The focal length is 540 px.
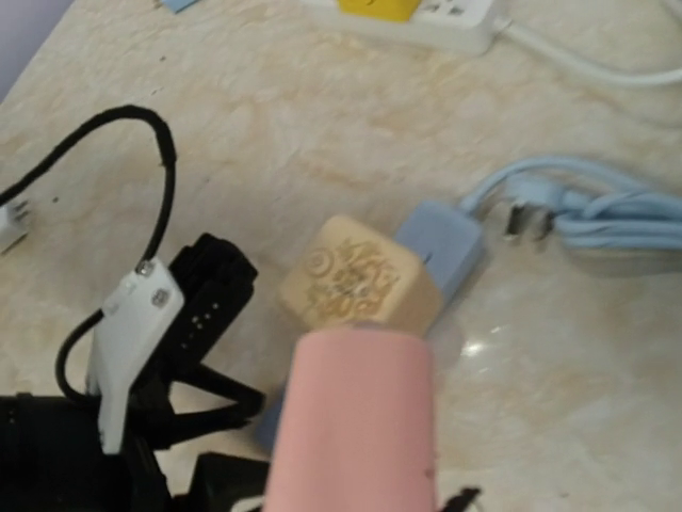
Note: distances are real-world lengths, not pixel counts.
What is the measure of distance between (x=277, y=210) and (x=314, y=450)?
31.4cm

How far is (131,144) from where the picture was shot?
47.4 centimetres

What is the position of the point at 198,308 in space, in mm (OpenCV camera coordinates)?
(-52, 20, 204)

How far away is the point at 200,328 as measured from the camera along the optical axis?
20.8 cm

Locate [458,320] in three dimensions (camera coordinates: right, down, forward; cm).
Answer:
(7.1, 3.7, 30.9)

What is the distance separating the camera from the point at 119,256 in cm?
42.6

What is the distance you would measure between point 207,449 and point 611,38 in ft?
1.28

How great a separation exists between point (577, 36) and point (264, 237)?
10.44 inches

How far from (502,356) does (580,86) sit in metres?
0.19

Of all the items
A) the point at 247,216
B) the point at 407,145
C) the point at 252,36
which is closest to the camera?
the point at 407,145

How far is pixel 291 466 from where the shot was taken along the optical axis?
80mm

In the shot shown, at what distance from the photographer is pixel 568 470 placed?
10.12 inches

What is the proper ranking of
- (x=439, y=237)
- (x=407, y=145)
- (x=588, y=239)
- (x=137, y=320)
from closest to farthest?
(x=137, y=320)
(x=588, y=239)
(x=439, y=237)
(x=407, y=145)

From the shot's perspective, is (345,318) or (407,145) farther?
(407,145)

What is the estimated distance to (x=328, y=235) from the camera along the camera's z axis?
0.26m

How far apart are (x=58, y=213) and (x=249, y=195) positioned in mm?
213

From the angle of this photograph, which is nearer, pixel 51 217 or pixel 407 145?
pixel 407 145

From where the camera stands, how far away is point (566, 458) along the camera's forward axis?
10.23 inches

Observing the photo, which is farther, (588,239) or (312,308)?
(588,239)

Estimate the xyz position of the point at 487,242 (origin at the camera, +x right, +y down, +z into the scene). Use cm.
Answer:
(9.1, -0.8, 32.1)

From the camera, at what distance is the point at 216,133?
43.8 cm

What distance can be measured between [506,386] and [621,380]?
0.06 metres

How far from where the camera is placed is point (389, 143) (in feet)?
1.23
